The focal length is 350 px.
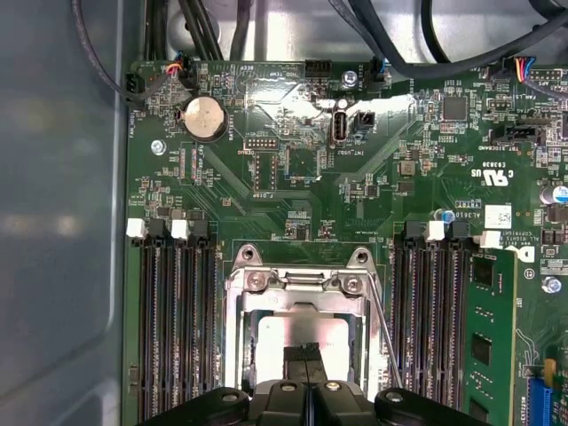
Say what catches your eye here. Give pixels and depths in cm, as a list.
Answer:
- silver cpu cover [237,341]: 17.1 cm

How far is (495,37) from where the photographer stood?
0.604 feet

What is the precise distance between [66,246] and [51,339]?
0.113ft

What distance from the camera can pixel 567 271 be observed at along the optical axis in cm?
17.0

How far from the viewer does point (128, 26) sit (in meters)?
0.177

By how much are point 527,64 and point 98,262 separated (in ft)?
0.686

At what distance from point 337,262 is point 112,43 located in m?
0.149

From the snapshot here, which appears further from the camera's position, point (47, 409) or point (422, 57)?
point (422, 57)

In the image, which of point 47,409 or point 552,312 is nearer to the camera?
point 47,409

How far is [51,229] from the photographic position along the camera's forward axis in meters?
0.127

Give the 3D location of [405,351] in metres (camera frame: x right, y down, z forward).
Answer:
(0.059, 0.065, 0.169)

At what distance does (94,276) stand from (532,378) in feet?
0.697

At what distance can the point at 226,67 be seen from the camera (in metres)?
0.175

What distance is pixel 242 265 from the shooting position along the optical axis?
0.565ft

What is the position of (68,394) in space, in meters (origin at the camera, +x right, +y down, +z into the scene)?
(-0.085, 0.071, 0.139)

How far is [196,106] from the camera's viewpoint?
0.169m

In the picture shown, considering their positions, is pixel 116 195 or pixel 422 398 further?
pixel 116 195

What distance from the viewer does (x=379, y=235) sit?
0.565ft
